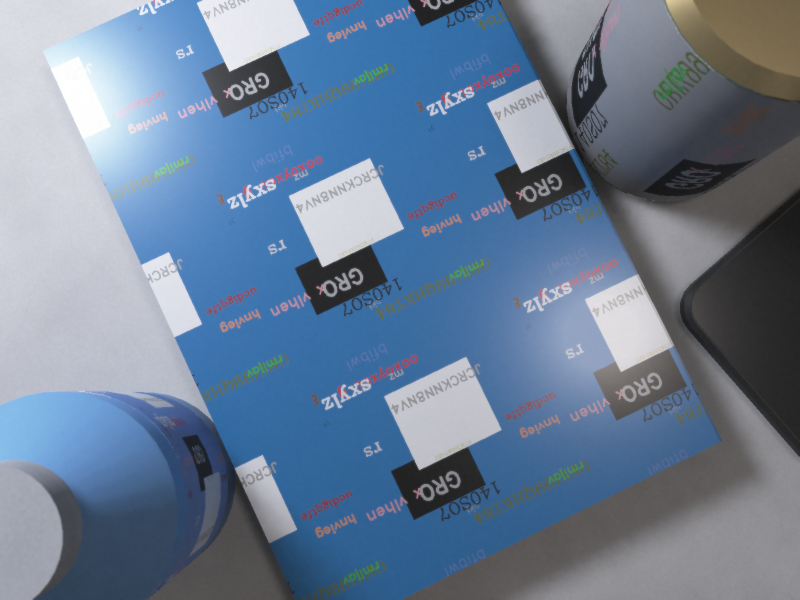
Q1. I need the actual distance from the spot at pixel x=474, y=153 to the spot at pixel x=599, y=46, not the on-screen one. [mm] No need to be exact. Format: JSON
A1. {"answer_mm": 54}

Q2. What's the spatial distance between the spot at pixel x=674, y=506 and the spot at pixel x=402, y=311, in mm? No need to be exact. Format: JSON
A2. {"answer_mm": 112}

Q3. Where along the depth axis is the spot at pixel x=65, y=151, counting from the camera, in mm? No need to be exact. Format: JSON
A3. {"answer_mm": 336}

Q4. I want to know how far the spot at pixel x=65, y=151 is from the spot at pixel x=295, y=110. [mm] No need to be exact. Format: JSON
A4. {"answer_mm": 83}

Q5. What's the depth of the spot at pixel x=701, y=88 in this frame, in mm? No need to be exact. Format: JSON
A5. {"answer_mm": 231}

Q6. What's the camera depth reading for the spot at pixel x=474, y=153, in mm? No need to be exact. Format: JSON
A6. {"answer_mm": 317}

